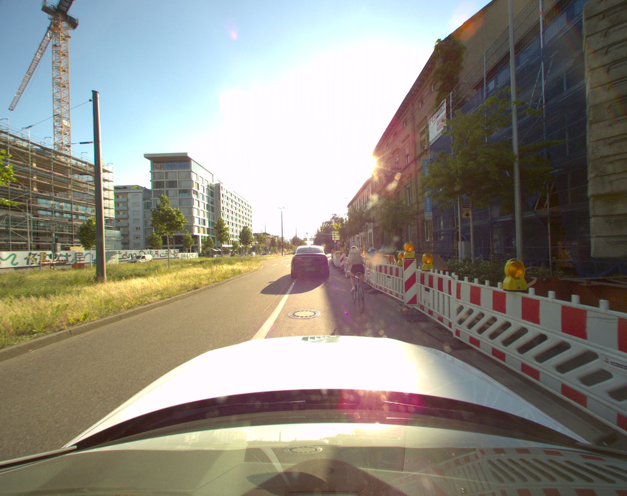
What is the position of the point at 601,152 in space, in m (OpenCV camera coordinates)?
(4.35, -1.42, 3.59)

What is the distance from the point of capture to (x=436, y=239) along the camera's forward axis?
18.3m

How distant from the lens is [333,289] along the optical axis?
8755 mm

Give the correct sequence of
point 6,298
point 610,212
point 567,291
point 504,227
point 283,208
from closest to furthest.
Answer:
point 567,291
point 610,212
point 6,298
point 504,227
point 283,208

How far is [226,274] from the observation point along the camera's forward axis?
43.3 ft

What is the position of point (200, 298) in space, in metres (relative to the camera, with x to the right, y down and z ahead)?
(-3.76, 1.62, 7.49)

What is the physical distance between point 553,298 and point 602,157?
3.05 metres

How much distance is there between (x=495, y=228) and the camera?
1032 cm

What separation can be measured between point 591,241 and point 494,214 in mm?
7323

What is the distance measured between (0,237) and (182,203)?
47.4 m

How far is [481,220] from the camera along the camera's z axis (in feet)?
36.5

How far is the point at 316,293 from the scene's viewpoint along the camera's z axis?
8069mm

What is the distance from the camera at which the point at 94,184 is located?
458 inches

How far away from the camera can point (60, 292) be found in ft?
25.7

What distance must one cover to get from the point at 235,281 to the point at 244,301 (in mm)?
4504

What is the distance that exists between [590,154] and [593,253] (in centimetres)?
155

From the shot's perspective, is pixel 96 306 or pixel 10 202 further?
pixel 10 202

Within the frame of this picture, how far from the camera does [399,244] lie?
88.8ft

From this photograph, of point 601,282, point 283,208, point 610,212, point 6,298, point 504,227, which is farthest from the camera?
point 283,208

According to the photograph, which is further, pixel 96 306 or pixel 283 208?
pixel 283 208

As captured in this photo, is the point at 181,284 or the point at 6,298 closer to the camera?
the point at 6,298

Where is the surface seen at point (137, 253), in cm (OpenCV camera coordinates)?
(-3741, 144, 4864)

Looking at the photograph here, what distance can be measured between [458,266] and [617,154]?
5.47 meters
